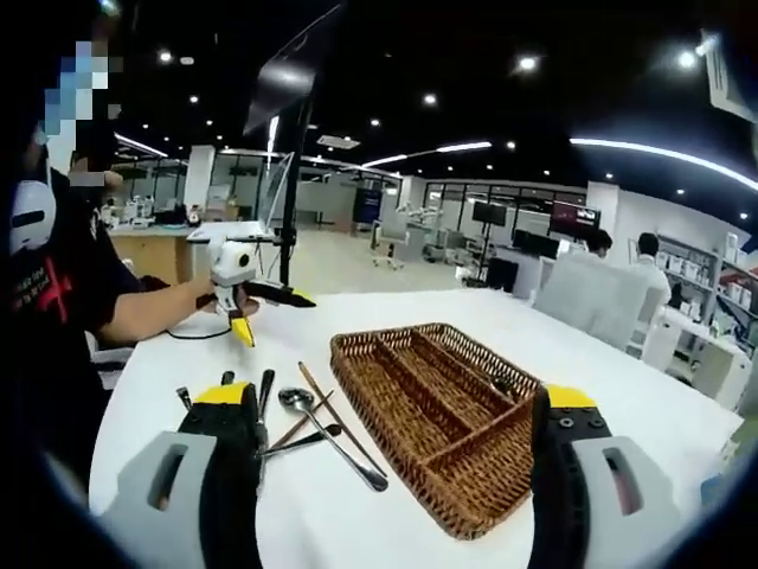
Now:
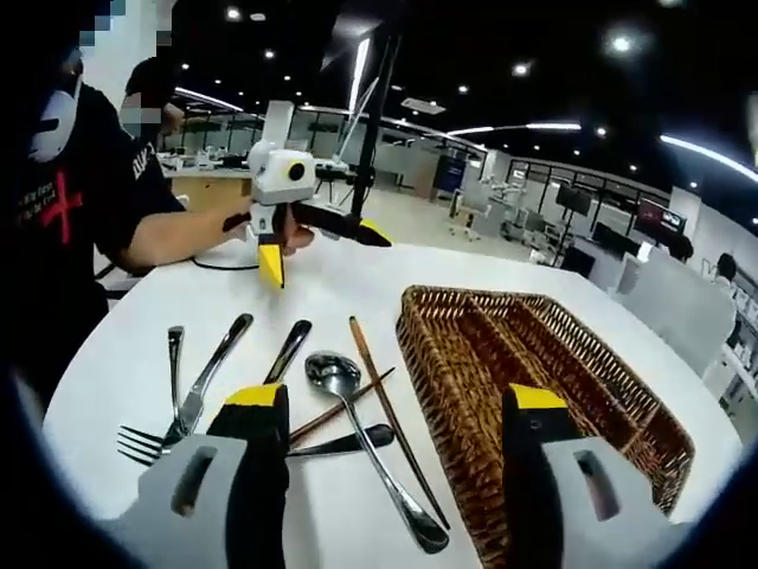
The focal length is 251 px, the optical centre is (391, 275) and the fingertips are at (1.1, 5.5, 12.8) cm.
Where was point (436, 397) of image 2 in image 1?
[361, 402]
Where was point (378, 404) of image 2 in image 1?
[328, 413]
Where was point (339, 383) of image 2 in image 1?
[301, 404]
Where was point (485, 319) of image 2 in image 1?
[388, 350]
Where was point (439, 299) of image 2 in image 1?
[356, 340]
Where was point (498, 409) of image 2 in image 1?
[405, 406]
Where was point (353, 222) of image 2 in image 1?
[287, 292]
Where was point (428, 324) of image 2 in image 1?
[352, 359]
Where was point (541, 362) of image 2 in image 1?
[439, 371]
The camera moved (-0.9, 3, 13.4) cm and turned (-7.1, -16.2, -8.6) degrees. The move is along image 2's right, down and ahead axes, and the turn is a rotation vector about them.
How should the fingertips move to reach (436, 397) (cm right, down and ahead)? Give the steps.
Same point in image 1: (361, 402)
Lens distortion: too large to triangulate
Depth ≈ 16.6 cm
Right of the camera ≈ 3.3 cm
Down from the camera ≈ 8.9 cm
From the fingertips = (right, down, depth) - fingertips = (3.3, 8.9, 16.6) - (1.1, 5.5, 12.8) = (2.2, 3.4, 3.8) cm
Between the fingers? no
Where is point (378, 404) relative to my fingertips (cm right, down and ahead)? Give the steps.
Same point in image 1: (328, 413)
Lens distortion: too large to triangulate
Depth ≈ 18.6 cm
Right of the camera ≈ -1.1 cm
Down from the camera ≈ 10.6 cm
From the fingertips = (right, down, depth) - fingertips = (-1.1, 10.6, 18.6) - (1.1, 5.5, 12.8) = (-2.2, 5.1, 5.8) cm
Between the fingers? no
